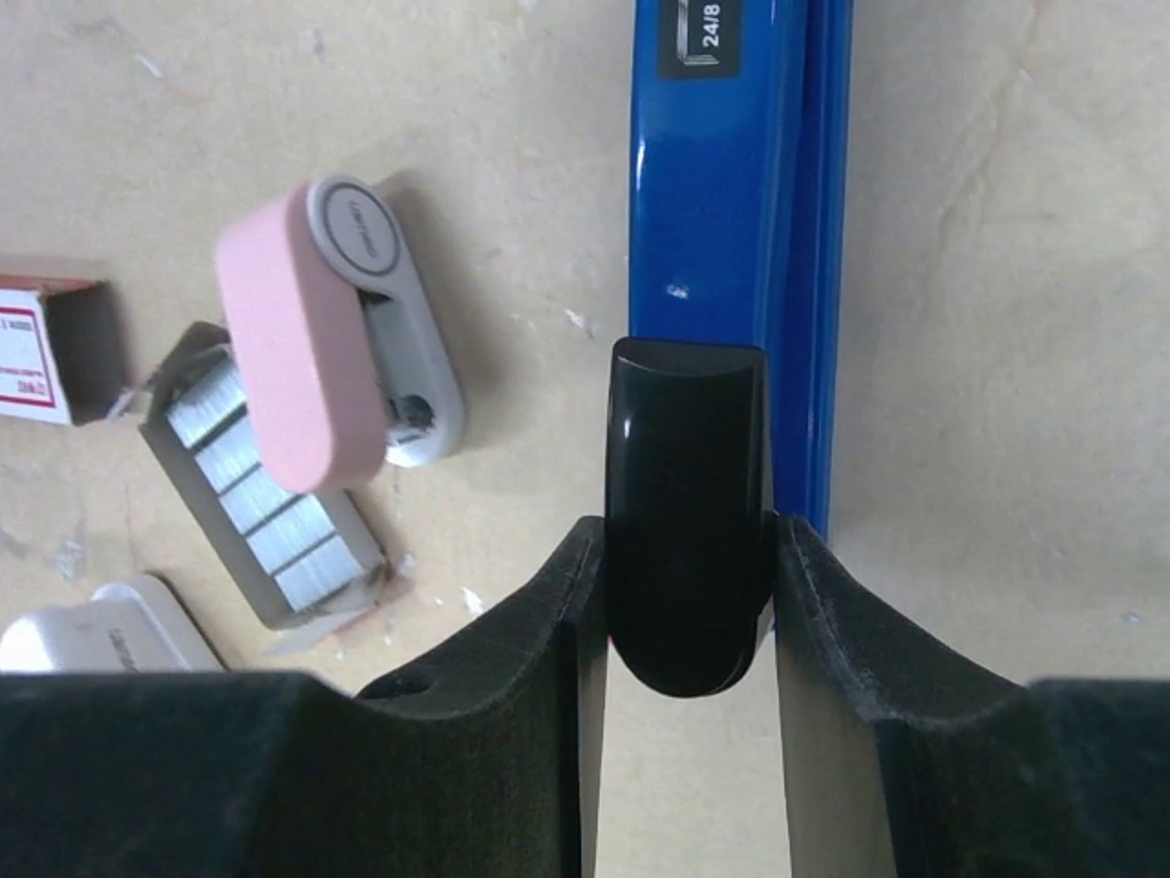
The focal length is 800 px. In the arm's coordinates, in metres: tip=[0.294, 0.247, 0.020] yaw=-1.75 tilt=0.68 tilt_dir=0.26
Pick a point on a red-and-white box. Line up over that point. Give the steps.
Red-and-white box: at (19, 357)
Going straight down, the gripper lands at: (695, 533)
Gap right in the picture ≈ -0.175 m
Gap up in the picture ≈ 0.024 m
Picture right, in the arm's axes = (cos(yaw), sin(yaw)) = (cos(-1.75), sin(-1.75)) = (-0.178, -0.984)
Picture up, in the arm's axes = (-sin(yaw), cos(yaw)) = (0.984, -0.178)
Move = gap right · picture right + gap up · picture up = -0.175 · (-0.178, -0.984) + 0.024 · (0.984, -0.178) = (0.055, 0.168) m
New position = tip + move = (0.294, 0.247) + (0.055, 0.168) = (0.349, 0.415) m
Length of the move = √(0.055² + 0.168²) = 0.177 m
Lined up to begin with (within 0.02 m)? 0.177 ≥ 0.02, so no
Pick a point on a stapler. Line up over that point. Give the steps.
Stapler: at (337, 337)
Going straight down, the gripper lands at: (695, 533)
Gap right in the picture ≈ -0.072 m
Gap up in the picture ≈ 0.035 m
Picture right, in the arm's axes = (cos(yaw), sin(yaw)) = (cos(-1.75), sin(-1.75)) = (-0.178, -0.984)
Picture up, in the arm's axes = (-sin(yaw), cos(yaw)) = (0.984, -0.178)
Move = gap right · picture right + gap up · picture up = -0.072 · (-0.178, -0.984) + 0.035 · (0.984, -0.178) = (0.047, 0.065) m
New position = tip + move = (0.294, 0.247) + (0.047, 0.065) = (0.341, 0.312) m
Length of the move = √(0.047² + 0.065²) = 0.080 m
Lined up to begin with (within 0.02 m)? 0.080 ≥ 0.02, so no
